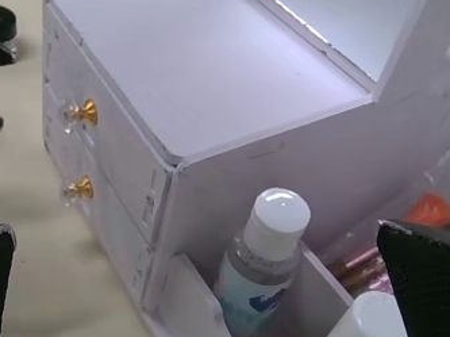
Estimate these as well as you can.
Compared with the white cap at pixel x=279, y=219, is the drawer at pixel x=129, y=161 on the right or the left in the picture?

left

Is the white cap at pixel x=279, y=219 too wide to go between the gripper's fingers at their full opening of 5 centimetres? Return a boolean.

False

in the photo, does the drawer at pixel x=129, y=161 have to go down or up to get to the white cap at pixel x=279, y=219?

down

